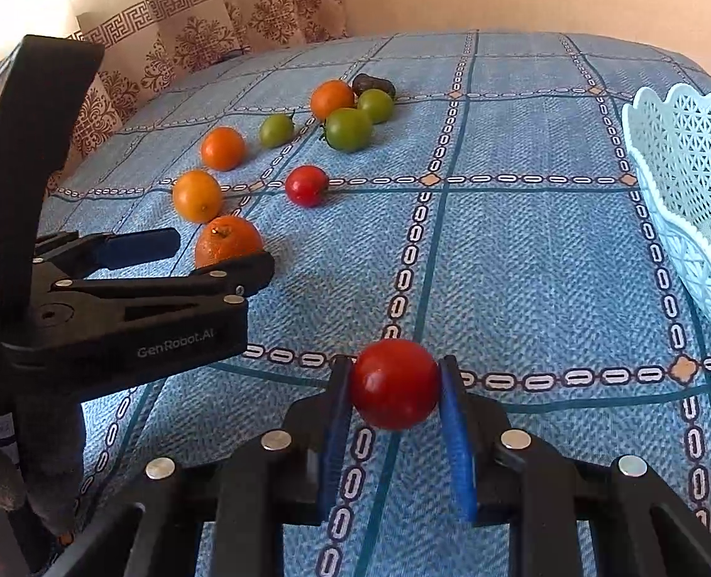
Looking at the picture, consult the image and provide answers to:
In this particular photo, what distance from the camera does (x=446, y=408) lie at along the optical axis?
0.098 metres

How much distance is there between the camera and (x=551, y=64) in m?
0.311

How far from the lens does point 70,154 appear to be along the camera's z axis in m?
0.474

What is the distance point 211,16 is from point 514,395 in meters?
0.817

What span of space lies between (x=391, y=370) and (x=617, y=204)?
16.5 cm

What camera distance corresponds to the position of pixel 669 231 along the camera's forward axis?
90 millimetres

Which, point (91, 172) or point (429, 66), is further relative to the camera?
point (91, 172)

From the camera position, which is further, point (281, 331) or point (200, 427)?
point (281, 331)

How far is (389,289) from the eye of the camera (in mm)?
182

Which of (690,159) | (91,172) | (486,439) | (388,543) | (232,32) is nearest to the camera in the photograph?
(486,439)

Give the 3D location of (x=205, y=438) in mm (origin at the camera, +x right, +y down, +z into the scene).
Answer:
(-67, 66, 152)

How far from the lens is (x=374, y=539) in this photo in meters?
0.113

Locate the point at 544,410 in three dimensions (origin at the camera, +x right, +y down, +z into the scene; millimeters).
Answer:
(70, 47, 127)

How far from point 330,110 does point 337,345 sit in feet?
0.717

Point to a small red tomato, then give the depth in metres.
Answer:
[394,383], 0.108 metres

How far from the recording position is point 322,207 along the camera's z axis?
0.777 feet

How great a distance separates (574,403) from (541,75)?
0.314 metres

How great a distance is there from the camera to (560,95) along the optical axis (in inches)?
10.32
